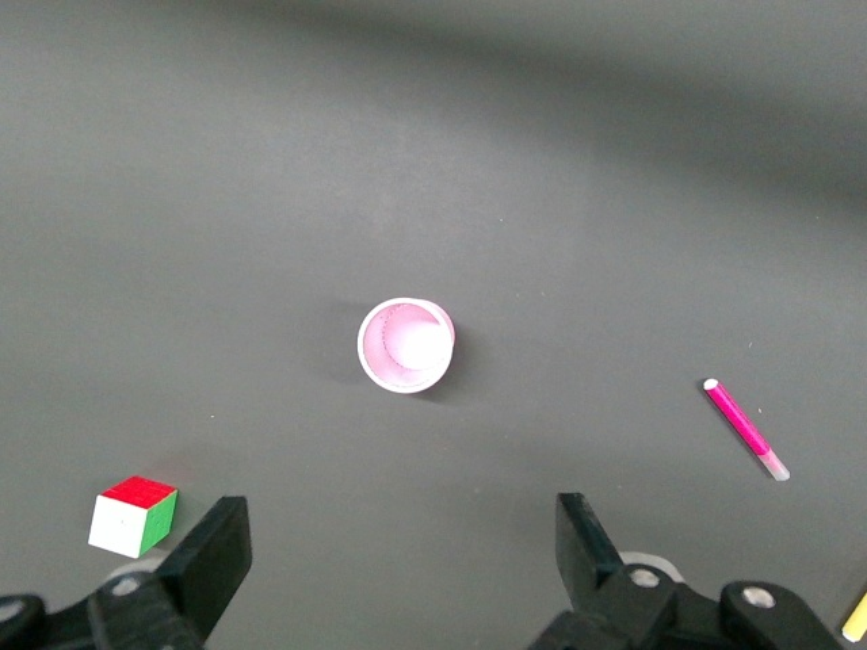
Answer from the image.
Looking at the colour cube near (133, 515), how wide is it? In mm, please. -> ~85 mm.
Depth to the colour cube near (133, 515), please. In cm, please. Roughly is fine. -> ~57 cm.
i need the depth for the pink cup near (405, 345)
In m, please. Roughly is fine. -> ~0.57 m.
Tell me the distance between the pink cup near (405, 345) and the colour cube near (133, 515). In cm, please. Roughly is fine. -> ~35 cm.
